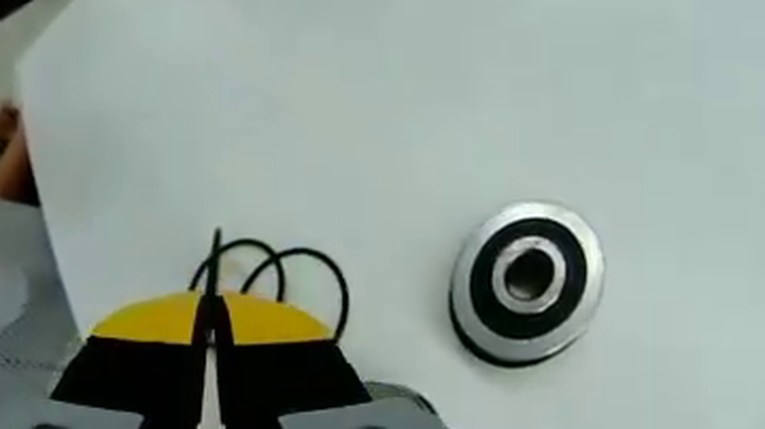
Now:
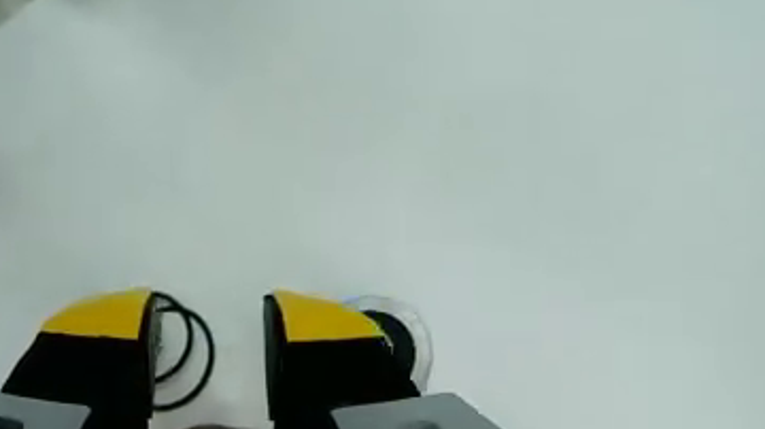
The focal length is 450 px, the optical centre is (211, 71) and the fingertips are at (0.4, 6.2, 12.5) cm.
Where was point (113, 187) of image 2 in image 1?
[210, 136]
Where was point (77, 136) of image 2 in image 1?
[165, 90]
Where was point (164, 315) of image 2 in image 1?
[281, 260]
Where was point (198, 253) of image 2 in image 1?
[310, 190]
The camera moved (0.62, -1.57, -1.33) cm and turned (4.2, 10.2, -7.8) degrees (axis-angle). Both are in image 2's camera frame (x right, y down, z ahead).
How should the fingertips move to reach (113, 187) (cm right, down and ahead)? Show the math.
In image 1: (210, 136)
Lens distortion: too large to triangulate
Depth: about 22.8 cm
Right of the camera: about -5.2 cm
Down from the camera: about 6.1 cm
Offset = (right, down, depth) - fingertips = (-5.2, 6.1, 22.8) - (0.4, 6.2, 12.5) = (-5.6, -0.1, 10.3) cm
Would closing now pinch that exact spot? no
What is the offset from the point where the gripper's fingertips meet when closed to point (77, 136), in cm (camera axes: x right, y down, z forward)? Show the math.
In image 1: (165, 90)
Lens distortion: too large to triangulate
Depth: about 27.4 cm
Right of the camera: about -8.5 cm
Down from the camera: about 4.1 cm
Offset = (right, down, depth) - fingertips = (-8.5, 4.1, 27.4) - (0.4, 6.2, 12.5) = (-8.9, -2.1, 14.9) cm
Would closing now pinch that exact spot? no
